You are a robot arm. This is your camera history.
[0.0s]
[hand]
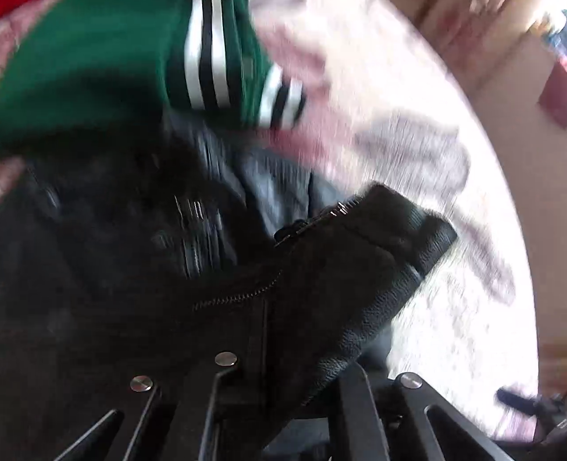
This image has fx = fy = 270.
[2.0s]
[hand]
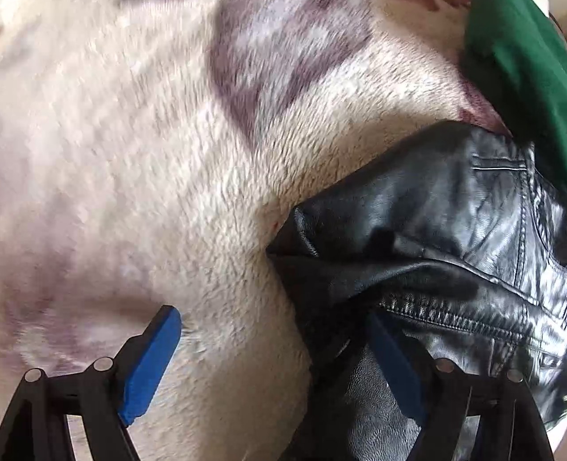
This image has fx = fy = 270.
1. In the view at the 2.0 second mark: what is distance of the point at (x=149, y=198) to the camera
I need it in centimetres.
12.0
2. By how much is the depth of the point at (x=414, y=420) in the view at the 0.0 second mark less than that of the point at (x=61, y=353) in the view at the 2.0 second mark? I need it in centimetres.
5.4
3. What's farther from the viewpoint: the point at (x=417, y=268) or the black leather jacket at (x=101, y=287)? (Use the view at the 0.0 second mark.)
black leather jacket at (x=101, y=287)
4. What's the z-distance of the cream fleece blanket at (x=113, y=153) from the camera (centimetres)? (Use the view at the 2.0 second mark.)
11.8
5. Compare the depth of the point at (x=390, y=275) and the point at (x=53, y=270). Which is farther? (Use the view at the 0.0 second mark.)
point at (x=53, y=270)
